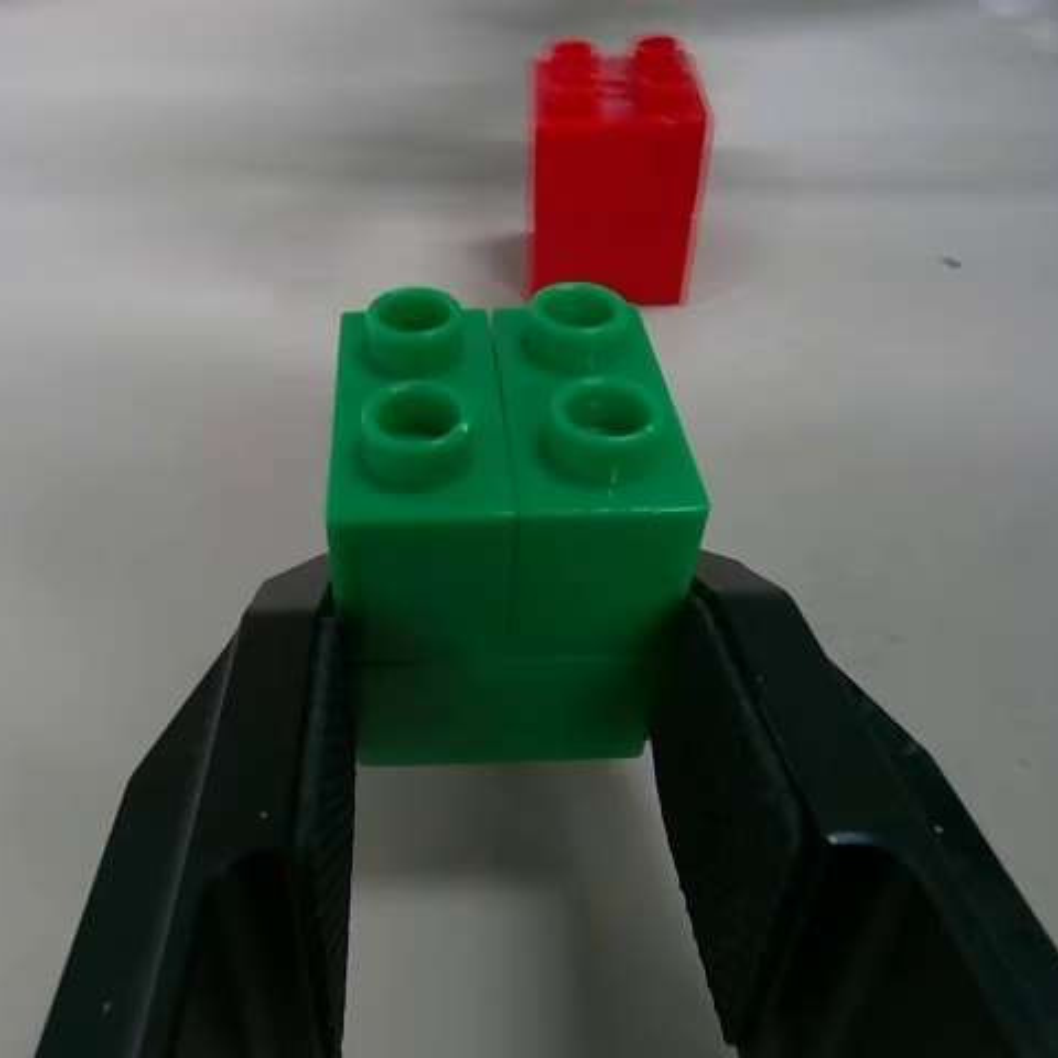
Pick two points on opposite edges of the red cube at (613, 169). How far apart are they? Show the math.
Real size ≈ 3.3 cm
Opposite edges: (533, 169), (707, 171)
Apparent size = √((707 − 533)² + (171 − 169)²) = 174 px
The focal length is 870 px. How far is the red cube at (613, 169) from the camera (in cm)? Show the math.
Depth = focal length × real size ÷ apparent size = 870 × 3.3 ÷ 174 = 16.5 cm
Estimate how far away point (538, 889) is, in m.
0.090
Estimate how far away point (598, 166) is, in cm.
16.6
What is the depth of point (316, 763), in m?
0.064
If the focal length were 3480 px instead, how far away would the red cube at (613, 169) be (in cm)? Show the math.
Depth = focal length × real size ÷ apparent size = 3480 × 3.3 ÷ 174 = 66.0 cm
